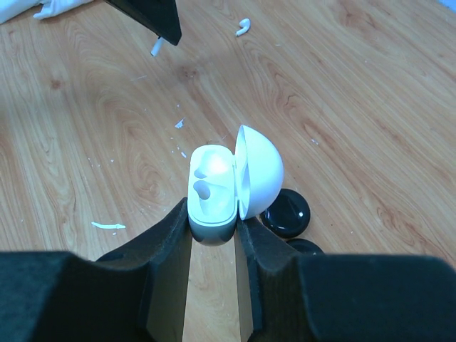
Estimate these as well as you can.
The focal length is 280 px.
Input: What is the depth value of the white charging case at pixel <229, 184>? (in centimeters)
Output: 11.9 centimeters.
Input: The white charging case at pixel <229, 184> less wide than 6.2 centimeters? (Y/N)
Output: Y.
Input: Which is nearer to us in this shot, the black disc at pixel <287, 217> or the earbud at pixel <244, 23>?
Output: The black disc.
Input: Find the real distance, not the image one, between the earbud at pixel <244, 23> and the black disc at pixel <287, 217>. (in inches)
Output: 11.8 inches.
